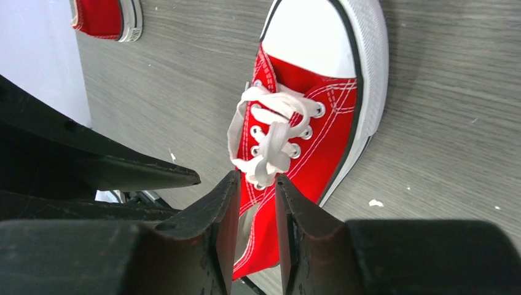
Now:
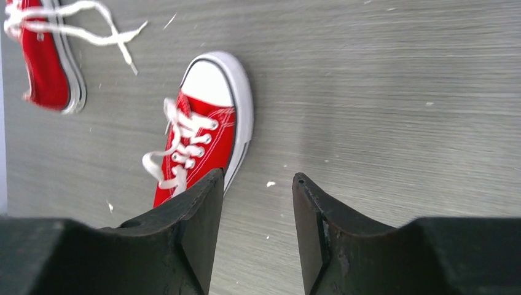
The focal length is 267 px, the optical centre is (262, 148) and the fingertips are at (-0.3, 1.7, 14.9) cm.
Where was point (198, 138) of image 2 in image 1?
[291, 130]
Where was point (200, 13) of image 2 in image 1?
out of view
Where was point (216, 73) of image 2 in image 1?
[330, 13]
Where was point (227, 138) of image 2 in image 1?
[339, 133]
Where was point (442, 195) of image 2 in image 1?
out of view
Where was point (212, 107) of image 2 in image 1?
[317, 80]
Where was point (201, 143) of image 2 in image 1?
[297, 138]
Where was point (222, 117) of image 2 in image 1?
[334, 97]
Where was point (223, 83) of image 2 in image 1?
[342, 34]
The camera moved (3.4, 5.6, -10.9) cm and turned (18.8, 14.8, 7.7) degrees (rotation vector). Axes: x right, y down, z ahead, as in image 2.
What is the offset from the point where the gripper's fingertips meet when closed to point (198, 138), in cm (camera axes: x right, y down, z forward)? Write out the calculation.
In image 1: (291, 130)
Lens distortion: small
Corrected for the turn = (291, 130) rotated by (-18.8, -14.8, -7.7) degrees = (224, 221)
Parallax in y = 221 - 138 = 83 px
Pixels from centre = 221 - 148 = 73 px
Depth = (focal length × move down - pixels from centre × move ahead) / parallax = (267 × 5.6 - 73 × (-10.9)) / 83 = (1495.2 - (-795.7)) / 83 = 2290.9 / 83 = 27.6 cm
Right of the camera = (x - centre x) × depth / focal length = (198 - 262) × 27.6 / 267 = -6.6 cm
Down from the camera = (y - centre y) × depth / focal length = (138 - 148) × 27.6 / 267 = -1.0 cm
From the fingertips = (right, down, depth) - fingertips = (-6.6, -1.0, 27.6) - (-0.3, 1.7, 14.9) = (-6.3, -2.7, 12.7) cm
Is that point where the fingertips would close? no
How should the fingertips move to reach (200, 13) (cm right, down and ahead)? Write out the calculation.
In image 1: out of view, so can't triangulate
Estimated depth ≈ 31.7 cm
Right of the camera ≈ -7.4 cm
Down from the camera ≈ -16.2 cm
From the fingertips = (right, down, depth) - fingertips = (-7.4, -16.2, 31.7) - (-0.3, 1.7, 14.9) = (-7.1, -17.9, 16.8) cm
Is that point where the fingertips would close? no
